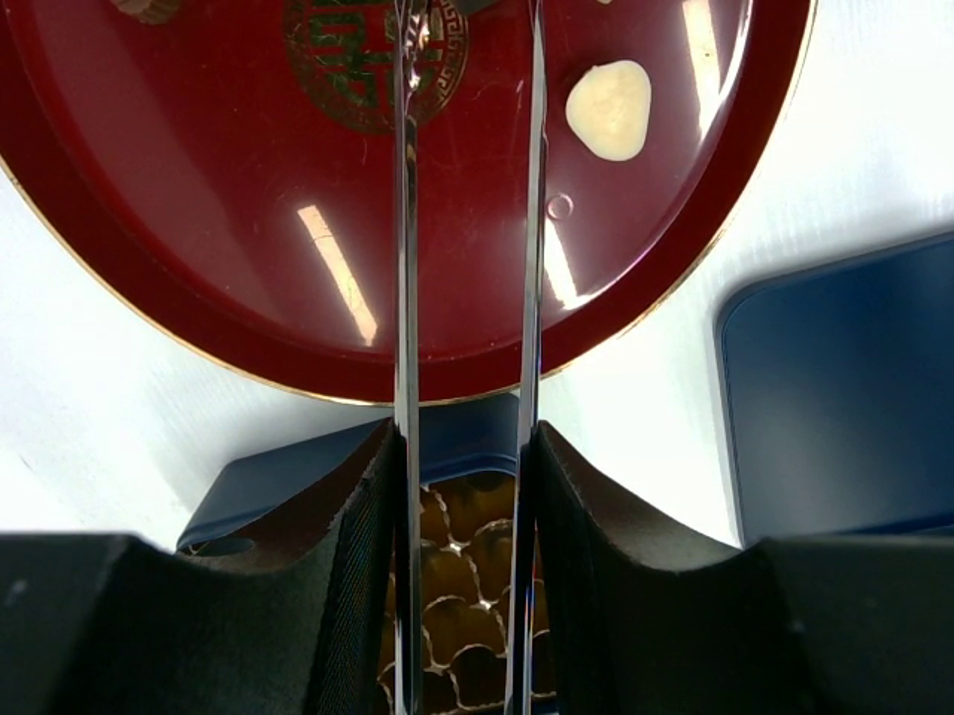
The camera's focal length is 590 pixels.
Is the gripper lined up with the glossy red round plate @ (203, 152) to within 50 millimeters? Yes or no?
no
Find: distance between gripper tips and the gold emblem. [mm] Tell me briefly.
Approximately 163 millimeters.
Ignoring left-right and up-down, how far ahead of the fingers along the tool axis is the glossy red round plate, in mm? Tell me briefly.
139 millimeters or so.
